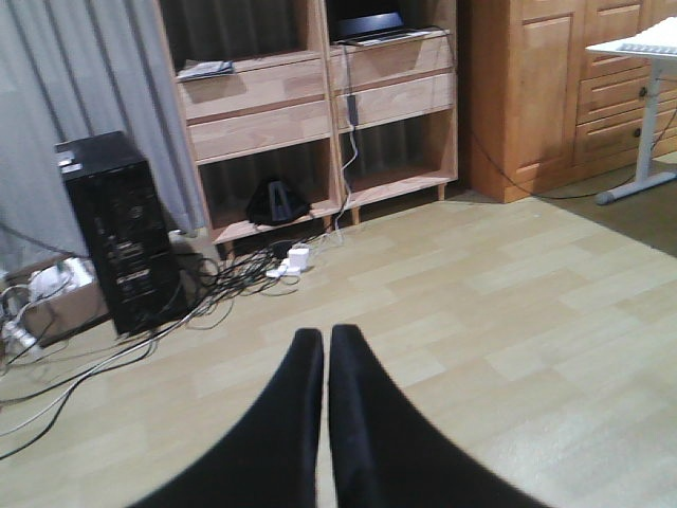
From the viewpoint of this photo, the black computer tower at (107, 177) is 62.6 inches away.
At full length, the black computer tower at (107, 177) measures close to 28.9 inches.
